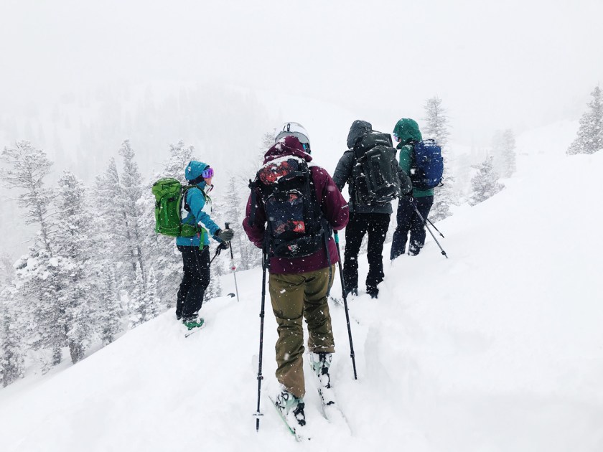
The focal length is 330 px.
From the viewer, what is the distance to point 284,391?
3.43m

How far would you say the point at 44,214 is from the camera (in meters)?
25.3

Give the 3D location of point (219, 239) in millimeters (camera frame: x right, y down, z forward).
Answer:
(-1322, 214, 5258)

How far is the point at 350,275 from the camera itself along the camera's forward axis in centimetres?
534

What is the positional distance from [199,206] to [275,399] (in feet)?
10.0

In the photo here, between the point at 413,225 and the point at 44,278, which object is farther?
the point at 44,278

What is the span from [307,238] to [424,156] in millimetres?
3313

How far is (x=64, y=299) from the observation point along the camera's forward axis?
21.0 meters

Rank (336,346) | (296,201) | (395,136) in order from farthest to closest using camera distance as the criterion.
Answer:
1. (395,136)
2. (336,346)
3. (296,201)

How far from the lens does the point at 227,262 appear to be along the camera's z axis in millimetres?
46406

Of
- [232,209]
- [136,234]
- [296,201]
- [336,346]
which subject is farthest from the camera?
[232,209]

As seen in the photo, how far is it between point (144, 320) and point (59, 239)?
7.86m

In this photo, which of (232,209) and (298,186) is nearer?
(298,186)

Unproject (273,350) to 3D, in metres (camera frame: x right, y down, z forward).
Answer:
(-0.42, 1.84, 4.82)

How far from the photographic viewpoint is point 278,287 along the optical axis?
11.5 ft

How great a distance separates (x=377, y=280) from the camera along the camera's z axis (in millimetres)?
5312

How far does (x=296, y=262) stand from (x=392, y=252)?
11.8 ft

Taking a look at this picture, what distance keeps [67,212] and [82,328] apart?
8.09 metres

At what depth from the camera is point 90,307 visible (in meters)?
22.6

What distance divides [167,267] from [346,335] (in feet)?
68.5

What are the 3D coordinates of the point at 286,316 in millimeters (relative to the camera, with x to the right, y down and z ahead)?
(-156, 956, 3469)

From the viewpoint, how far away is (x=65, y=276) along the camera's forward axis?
2162cm

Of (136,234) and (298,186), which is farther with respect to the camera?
(136,234)
